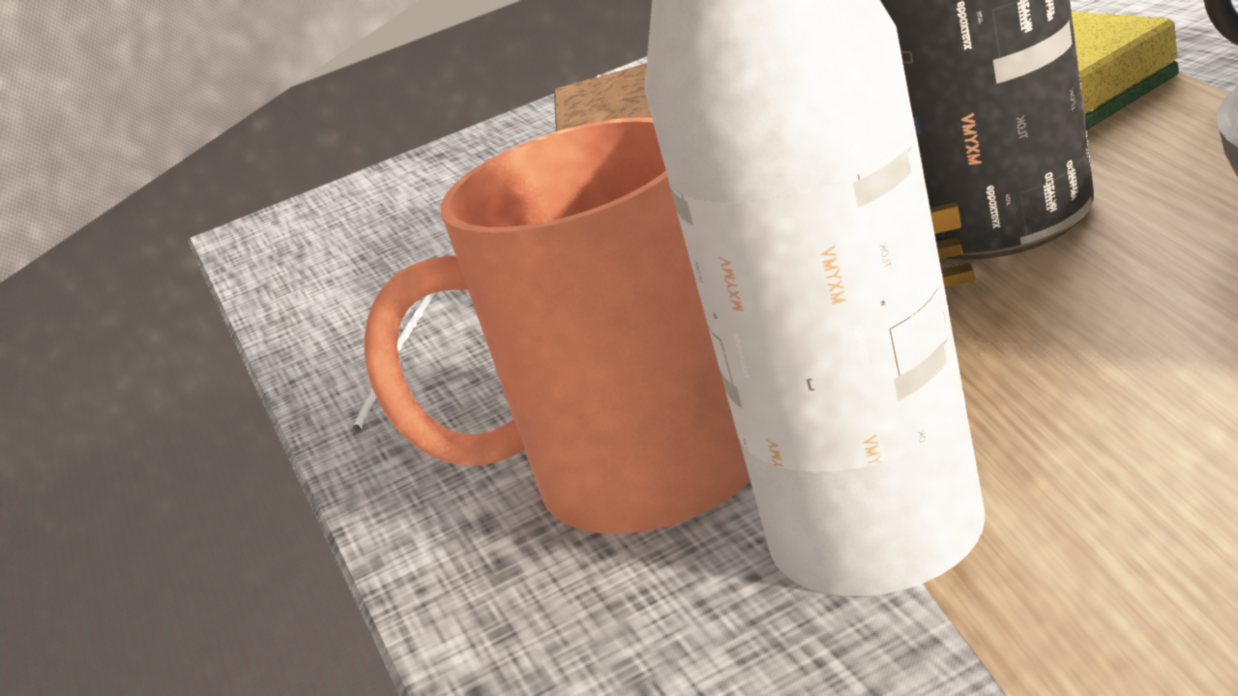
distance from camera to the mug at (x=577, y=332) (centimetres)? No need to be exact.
The estimated depth of the mug at (x=577, y=332) from the camera is 39 centimetres.
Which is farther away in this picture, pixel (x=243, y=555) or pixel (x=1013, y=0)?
Of pixel (x=243, y=555) and pixel (x=1013, y=0), the one farther from the camera is pixel (x=243, y=555).
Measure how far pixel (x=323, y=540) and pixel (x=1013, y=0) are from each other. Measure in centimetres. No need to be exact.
The distance of pixel (x=323, y=540) from pixel (x=1013, y=0) is about 190 centimetres.
